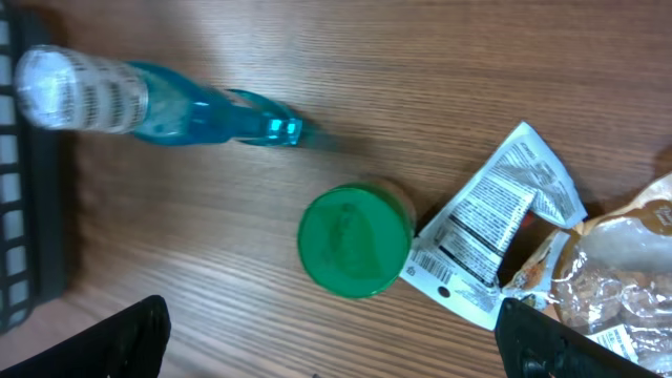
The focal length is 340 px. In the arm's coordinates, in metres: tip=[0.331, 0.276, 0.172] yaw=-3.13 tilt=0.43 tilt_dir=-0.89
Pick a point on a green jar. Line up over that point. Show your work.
Green jar: pixel (358, 222)
Where the gripper would land: (381, 234)
Error right in the image: about -0.013 m
Error up in the image: about 0.006 m
Image right, in the arm's axes = (cos(yaw), sin(yaw)) = (cos(-3.13), sin(-3.13)) = (-1.000, -0.012)
Image up, in the arm's axes = (-sin(yaw), cos(yaw)) = (0.012, -1.000)
Move = error right * image right + error up * image up = -0.013 * (-1.000, -0.012) + 0.006 * (0.012, -1.000) = (0.013, -0.006) m
Goal = tip + move = (0.331, 0.276) + (0.013, -0.006) = (0.344, 0.270) m
Distance to move = sqrt(0.013^2 + (-0.006)^2) = 0.014 m
Lined up before the move (within 0.02 m)? 0.014 < 0.02, so yes
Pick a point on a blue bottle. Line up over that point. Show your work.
Blue bottle: pixel (85, 92)
Where the gripper would land: (381, 234)
Error right in the image: about -0.102 m
Error up in the image: about 0.066 m
Image right, in the arm's axes = (cos(yaw), sin(yaw)) = (cos(-3.13), sin(-3.13)) = (-1.000, -0.012)
Image up, in the arm's axes = (-sin(yaw), cos(yaw)) = (0.012, -1.000)
Move = error right * image right + error up * image up = -0.102 * (-1.000, -0.012) + 0.066 * (0.012, -1.000) = (0.103, -0.065) m
Goal = tip + move = (0.331, 0.276) + (0.103, -0.065) = (0.434, 0.211) m
Distance to move = sqrt(0.103^2 + (-0.065)^2) = 0.122 m
Lined up before the move (within 0.02 m)? 0.122 >= 0.02, so no
